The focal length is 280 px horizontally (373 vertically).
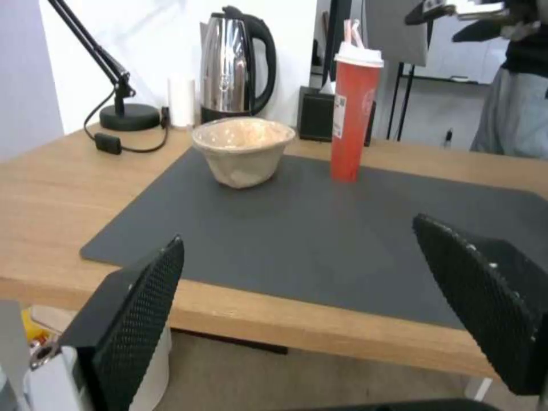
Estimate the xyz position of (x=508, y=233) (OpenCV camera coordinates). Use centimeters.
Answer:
(38.9, 3.1, 45.6)

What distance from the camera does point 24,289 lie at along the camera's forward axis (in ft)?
0.93

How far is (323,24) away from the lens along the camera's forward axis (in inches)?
105.87

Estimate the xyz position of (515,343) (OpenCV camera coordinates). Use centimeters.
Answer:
(6.2, 2.6, 7.1)

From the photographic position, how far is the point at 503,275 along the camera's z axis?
0.250ft

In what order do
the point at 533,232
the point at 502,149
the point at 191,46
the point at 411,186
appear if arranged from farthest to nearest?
the point at 502,149 → the point at 191,46 → the point at 411,186 → the point at 533,232

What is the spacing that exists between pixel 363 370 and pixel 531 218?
0.88 meters

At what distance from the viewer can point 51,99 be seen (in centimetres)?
94.7

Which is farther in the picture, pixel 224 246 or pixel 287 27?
pixel 287 27

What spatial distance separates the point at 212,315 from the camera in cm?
26.9

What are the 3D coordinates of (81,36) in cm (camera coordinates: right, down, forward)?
(-46.4, -31.2, 67.0)

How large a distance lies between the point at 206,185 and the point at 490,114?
1287 millimetres

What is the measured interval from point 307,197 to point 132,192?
29.4 cm

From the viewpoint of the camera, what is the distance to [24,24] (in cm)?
84.3

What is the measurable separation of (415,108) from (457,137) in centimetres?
53.2

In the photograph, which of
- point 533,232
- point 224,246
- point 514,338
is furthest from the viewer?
point 533,232

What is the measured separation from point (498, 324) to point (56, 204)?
1.657 ft

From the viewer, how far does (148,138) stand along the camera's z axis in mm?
677

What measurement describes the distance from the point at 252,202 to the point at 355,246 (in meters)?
0.17

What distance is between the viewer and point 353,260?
1.178ft

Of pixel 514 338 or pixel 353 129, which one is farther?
pixel 353 129

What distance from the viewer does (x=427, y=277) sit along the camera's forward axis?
345mm

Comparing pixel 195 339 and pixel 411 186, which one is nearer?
pixel 411 186
